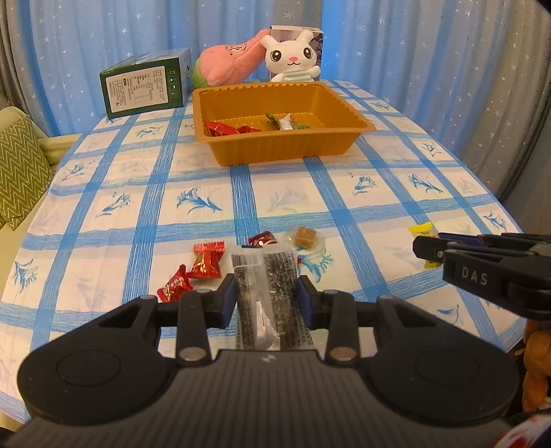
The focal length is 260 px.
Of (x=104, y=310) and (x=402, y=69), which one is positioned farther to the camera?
(x=402, y=69)

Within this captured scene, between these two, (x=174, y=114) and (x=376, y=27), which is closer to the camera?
(x=174, y=114)

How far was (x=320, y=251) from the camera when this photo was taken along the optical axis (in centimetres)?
26.9

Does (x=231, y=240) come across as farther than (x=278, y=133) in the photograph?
No

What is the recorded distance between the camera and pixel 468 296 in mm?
217

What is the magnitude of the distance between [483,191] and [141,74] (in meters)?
0.76

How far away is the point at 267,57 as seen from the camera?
1.713ft

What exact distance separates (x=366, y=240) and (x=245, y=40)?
32.41 inches

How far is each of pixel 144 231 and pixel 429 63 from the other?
38.69 inches

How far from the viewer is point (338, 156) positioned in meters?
0.41

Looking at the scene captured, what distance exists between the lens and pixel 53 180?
0.33 meters

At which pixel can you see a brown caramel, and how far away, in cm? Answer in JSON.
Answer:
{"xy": [305, 237], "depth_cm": 26.6}

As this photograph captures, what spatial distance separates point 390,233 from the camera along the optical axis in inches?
11.38

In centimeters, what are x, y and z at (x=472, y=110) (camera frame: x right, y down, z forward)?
(88.9, -46.9, 77.9)

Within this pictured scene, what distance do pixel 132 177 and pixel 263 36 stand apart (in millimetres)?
481

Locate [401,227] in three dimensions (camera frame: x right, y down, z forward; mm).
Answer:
(169, 12, 295)

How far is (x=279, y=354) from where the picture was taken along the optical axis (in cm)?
6.0

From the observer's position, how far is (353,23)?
66.0cm
